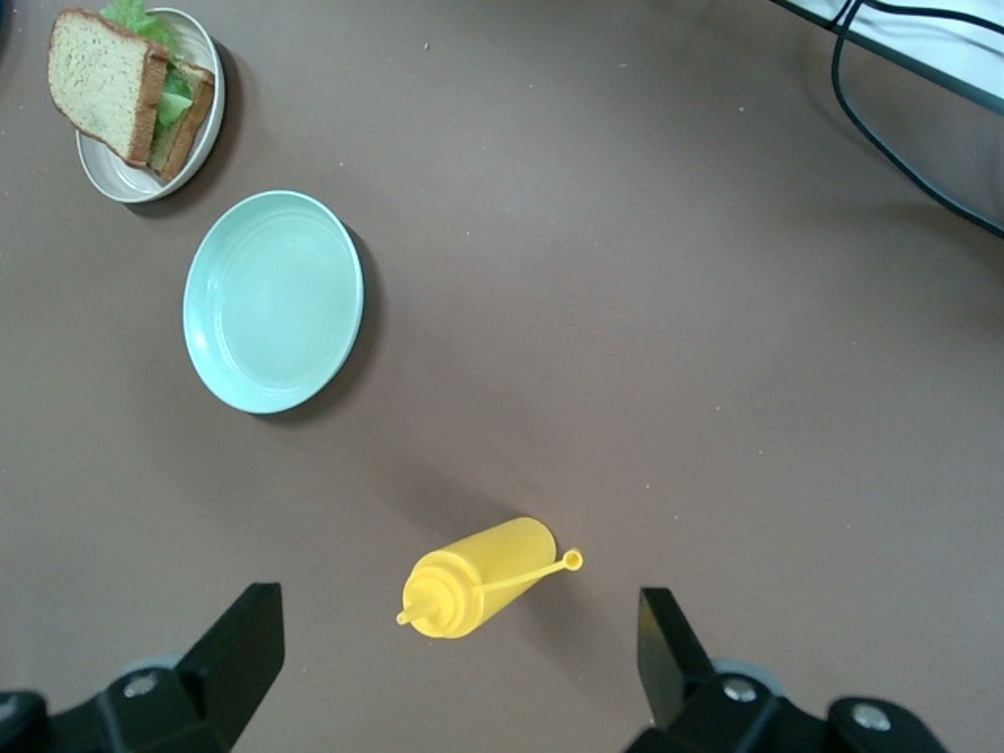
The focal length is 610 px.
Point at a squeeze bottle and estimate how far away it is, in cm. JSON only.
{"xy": [476, 579], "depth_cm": 32.7}
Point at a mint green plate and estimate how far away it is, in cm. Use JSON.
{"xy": [275, 300], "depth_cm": 55.4}
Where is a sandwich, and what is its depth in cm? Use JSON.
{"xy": [129, 87], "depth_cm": 55.6}
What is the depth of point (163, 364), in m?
0.611
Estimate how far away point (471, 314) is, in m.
0.488
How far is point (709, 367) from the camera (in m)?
0.419
